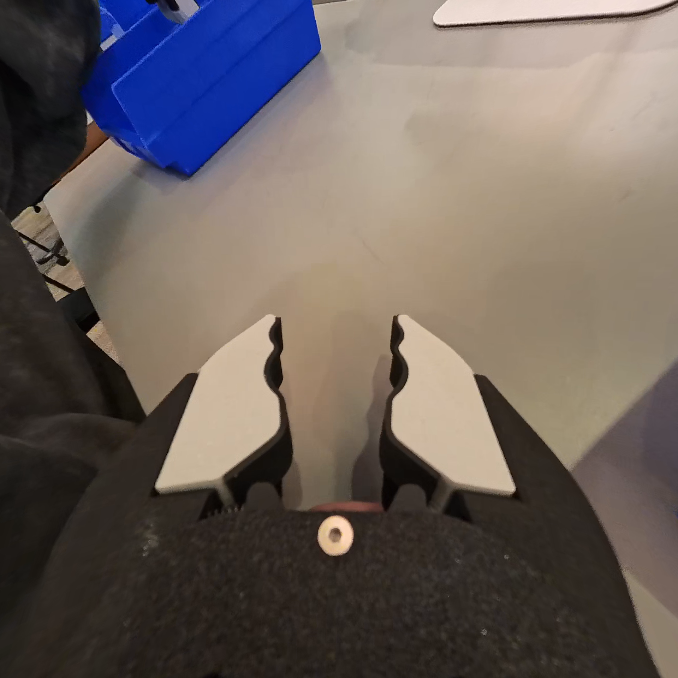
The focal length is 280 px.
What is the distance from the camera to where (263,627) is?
0.130 ft

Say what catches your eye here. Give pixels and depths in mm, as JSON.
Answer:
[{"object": "table", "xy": [440, 183], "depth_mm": 219}]

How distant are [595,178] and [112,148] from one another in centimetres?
73.2

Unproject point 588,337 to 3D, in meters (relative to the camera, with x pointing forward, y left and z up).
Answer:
(0.141, -0.124, 0.001)

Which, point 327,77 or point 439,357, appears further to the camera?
point 327,77

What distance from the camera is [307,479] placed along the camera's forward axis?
15.7cm

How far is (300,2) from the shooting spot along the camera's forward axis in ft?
1.150

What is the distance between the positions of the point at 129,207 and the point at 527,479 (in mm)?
512

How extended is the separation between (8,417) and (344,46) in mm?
532

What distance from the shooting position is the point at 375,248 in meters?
0.213

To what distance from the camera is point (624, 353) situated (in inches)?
5.24

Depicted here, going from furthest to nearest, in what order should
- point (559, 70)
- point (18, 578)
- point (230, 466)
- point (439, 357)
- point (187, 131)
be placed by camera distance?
point (187, 131) → point (559, 70) → point (18, 578) → point (439, 357) → point (230, 466)

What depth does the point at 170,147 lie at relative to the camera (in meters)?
0.334

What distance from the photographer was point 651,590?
0.100 meters

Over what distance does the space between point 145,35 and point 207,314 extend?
47.3cm

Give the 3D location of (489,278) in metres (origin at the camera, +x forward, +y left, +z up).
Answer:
(0.172, -0.091, 0.036)

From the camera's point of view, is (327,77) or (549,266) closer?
(549,266)

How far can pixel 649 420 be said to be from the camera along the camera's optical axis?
0.120 meters
